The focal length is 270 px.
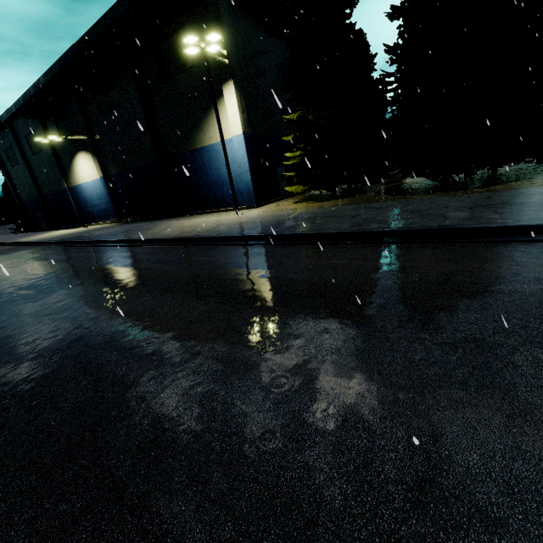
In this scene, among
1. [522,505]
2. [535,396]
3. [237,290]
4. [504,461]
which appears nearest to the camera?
[522,505]

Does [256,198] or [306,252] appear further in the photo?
[256,198]

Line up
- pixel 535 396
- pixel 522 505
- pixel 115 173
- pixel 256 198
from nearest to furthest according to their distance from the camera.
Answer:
1. pixel 522 505
2. pixel 535 396
3. pixel 256 198
4. pixel 115 173

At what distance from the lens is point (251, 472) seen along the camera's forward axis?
2.25 metres

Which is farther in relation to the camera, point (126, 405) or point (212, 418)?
point (126, 405)

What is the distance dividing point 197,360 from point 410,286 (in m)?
3.79

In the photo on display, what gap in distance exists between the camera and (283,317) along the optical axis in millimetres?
4555

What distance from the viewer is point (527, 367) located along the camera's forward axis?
2754 mm

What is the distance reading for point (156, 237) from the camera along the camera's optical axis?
46.0ft

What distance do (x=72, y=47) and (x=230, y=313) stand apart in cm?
3311

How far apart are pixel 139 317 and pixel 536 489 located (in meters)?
5.86

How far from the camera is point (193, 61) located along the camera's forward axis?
64.0 feet

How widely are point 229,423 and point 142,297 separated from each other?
192 inches

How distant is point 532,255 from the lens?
5.14 m

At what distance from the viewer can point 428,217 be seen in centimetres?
817

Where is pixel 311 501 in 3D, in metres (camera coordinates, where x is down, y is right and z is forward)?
(1.67, 0.29, 1.97)

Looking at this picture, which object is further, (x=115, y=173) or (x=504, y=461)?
(x=115, y=173)

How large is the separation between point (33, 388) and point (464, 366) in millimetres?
5607

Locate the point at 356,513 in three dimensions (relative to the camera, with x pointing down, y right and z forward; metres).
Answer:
(1.66, 0.58, 1.86)

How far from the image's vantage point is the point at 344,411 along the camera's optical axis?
8.65 feet

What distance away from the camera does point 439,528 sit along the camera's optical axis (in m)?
1.72

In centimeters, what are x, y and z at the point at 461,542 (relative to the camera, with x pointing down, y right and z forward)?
(164, 115, 164)

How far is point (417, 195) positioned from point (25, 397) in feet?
50.1
